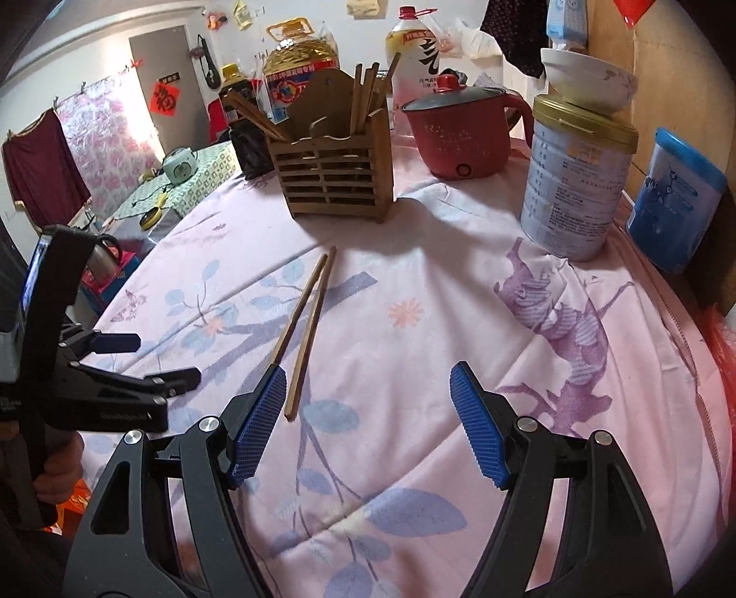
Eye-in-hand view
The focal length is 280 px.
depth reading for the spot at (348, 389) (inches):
8.3
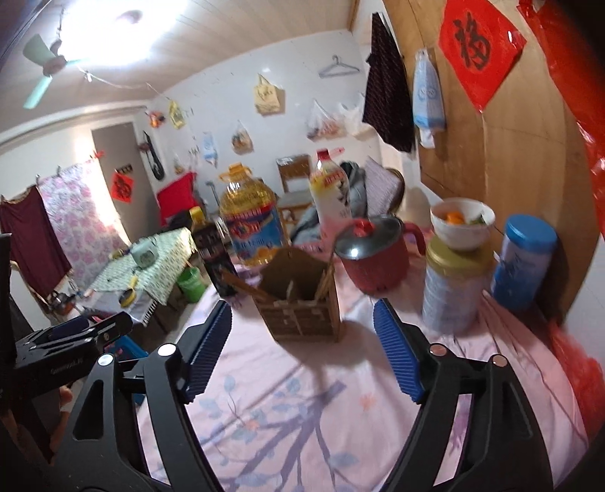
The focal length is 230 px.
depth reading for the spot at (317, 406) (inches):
12.7
